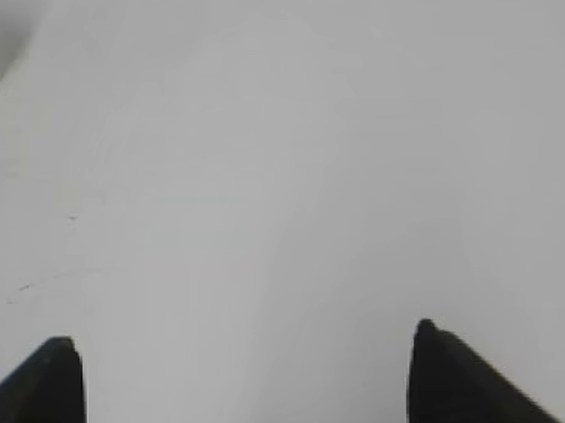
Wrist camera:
- Looking at this photo, what's the depth of pixel (52, 251)? A rough figure will do. Answer in a sentence.
- The depth is 39 cm.
- Estimate the camera's range to pixel (48, 109). A rough figure will do. Tell me briefly.
- Estimated at 45 cm.
- Could you estimate how far pixel (92, 64) is from the camera? A rough figure will do. Tell me briefly.
- Around 47 cm.
- the depth at pixel (475, 6)? A rough figure will do. Tell me briefly.
- Close to 50 cm.
- Let me know the depth of pixel (347, 121). A rough figure will do. Answer in a sentence.
- That's 44 cm.
